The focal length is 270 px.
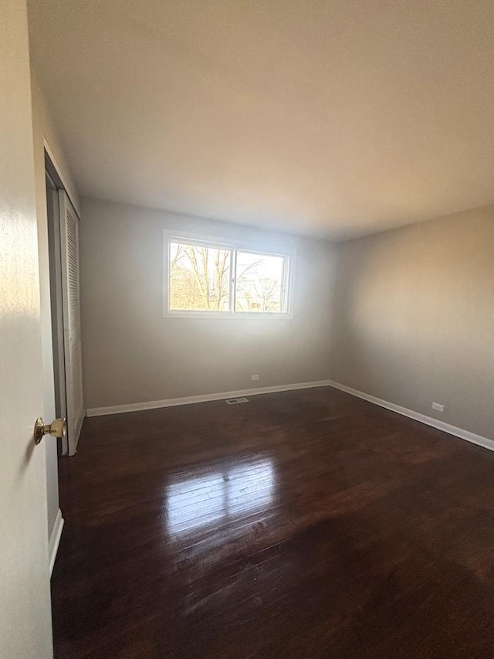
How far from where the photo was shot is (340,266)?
15.5 ft

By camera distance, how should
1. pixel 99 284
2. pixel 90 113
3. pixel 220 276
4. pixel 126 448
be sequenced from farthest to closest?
pixel 220 276 → pixel 99 284 → pixel 126 448 → pixel 90 113

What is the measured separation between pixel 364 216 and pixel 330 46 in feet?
7.95

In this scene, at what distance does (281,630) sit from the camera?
1160 mm

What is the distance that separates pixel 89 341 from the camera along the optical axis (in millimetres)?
3195

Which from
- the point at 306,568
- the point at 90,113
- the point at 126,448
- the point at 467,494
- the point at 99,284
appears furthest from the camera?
the point at 99,284

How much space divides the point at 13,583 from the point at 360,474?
93.0 inches

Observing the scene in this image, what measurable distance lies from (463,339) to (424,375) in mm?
640

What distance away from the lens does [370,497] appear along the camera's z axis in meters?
2.02

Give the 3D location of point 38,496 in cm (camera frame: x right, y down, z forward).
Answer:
(-58, 46, 76)

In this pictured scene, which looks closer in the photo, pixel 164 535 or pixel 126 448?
pixel 164 535

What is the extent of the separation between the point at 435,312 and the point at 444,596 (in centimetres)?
285

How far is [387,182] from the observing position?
2.47 metres

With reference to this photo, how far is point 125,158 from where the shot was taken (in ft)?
7.32

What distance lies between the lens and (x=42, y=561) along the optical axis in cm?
78

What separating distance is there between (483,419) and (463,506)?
1.37 meters

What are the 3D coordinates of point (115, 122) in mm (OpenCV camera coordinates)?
(-865, -1359, 1782)

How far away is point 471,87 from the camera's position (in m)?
1.40

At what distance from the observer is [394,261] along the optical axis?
12.5 ft

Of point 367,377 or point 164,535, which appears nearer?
point 164,535

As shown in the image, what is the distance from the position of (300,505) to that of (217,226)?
3336 mm

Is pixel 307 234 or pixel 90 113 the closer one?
pixel 90 113

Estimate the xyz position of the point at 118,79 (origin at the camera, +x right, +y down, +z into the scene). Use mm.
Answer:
(-687, -1338, 1451)
